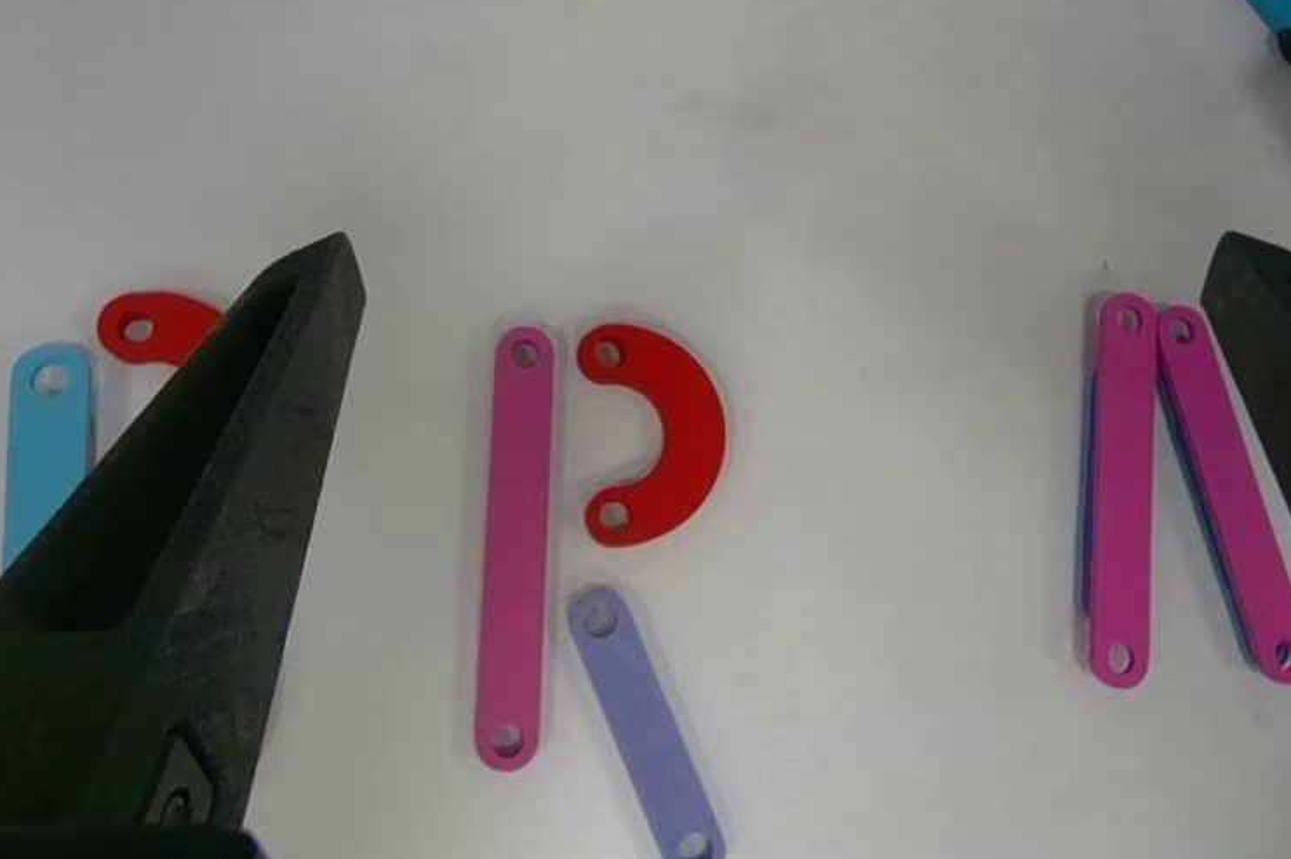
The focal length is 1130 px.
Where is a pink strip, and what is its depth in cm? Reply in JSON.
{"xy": [512, 623], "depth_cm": 32.7}
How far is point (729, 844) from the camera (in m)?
0.329
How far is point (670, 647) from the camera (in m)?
0.339
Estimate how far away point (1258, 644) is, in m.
0.366
